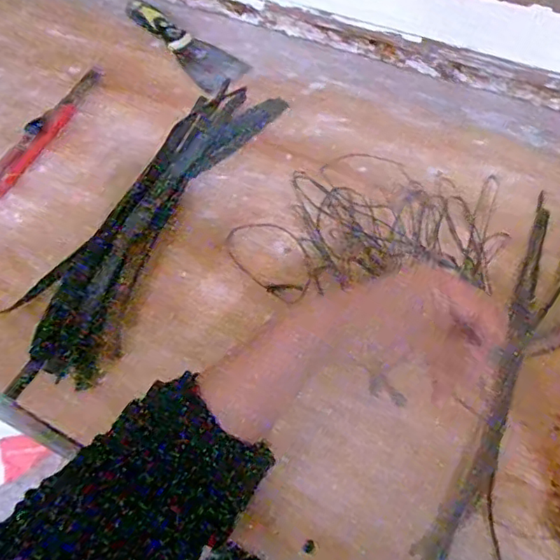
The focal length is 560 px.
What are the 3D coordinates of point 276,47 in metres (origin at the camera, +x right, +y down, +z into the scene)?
(-0.004, -0.276, 0.640)

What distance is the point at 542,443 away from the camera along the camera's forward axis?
372 millimetres

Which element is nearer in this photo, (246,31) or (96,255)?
(96,255)

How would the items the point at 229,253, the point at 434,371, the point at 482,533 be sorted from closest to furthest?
the point at 482,533 < the point at 434,371 < the point at 229,253

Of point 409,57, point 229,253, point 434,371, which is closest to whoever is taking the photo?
point 434,371

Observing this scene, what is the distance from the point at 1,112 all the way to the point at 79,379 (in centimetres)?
35.2

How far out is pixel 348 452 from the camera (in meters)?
0.391

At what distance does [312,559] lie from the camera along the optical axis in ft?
1.202

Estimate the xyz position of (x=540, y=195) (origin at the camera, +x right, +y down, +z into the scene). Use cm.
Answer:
(23.2, -7.4, 47.1)

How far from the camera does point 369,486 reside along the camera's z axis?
381 mm

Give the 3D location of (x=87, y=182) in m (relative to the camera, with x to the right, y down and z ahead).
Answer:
(-0.186, -0.097, 0.567)

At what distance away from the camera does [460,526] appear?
0.360 m

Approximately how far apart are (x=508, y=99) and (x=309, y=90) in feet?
0.690

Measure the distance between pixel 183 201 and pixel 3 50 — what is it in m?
0.381

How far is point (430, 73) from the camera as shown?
0.559m

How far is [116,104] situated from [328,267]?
324 millimetres

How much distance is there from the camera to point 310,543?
37.1 cm

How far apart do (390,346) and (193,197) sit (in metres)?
0.234

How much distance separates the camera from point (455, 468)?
37.5 cm

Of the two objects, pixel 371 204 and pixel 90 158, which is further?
pixel 90 158

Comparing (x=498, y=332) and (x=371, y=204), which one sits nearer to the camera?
(x=498, y=332)

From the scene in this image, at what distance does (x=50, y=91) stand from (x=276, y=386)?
473 mm

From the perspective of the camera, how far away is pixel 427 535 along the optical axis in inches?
14.23
